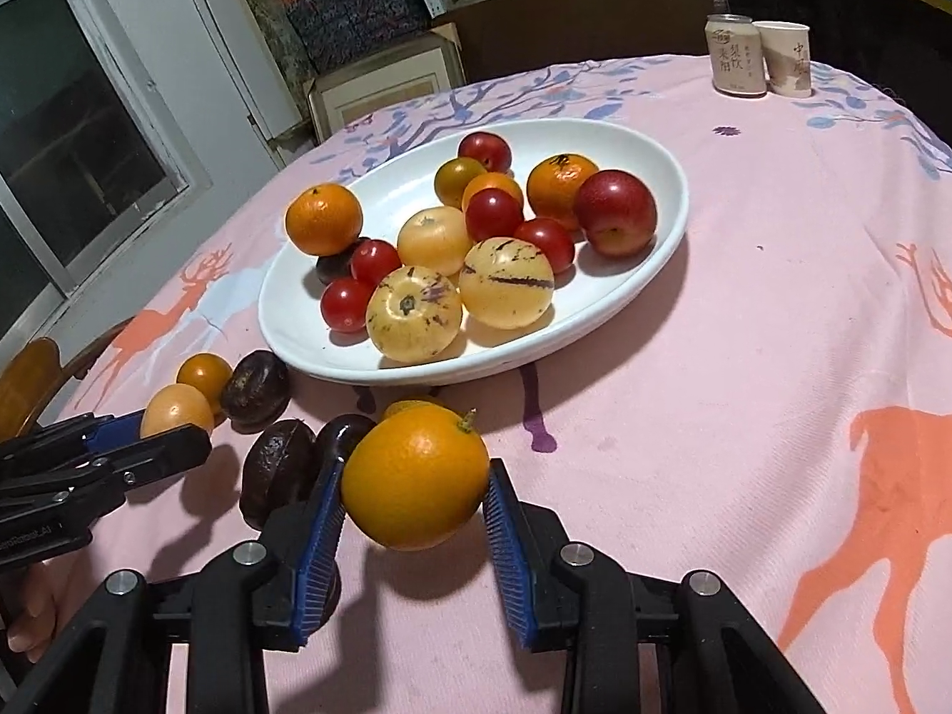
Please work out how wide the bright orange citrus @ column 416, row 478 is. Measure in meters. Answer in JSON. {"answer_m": 0.044}
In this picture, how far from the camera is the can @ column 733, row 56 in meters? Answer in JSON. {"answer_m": 0.278}
